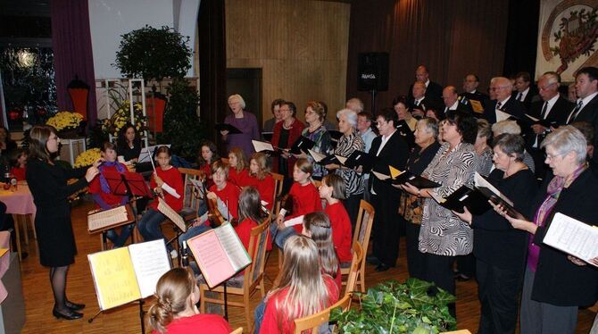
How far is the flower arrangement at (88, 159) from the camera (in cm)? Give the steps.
Edge pixels: (73, 164), (101, 152)
True span ≈ 40.3 cm
Span in the image = √((101 − 73)² + (164 − 152)²) = 30 px
Focal length ≈ 470 px
Distance = focal length × true span / span in the image = 470 × 40.3 / 30 = 631.4 cm
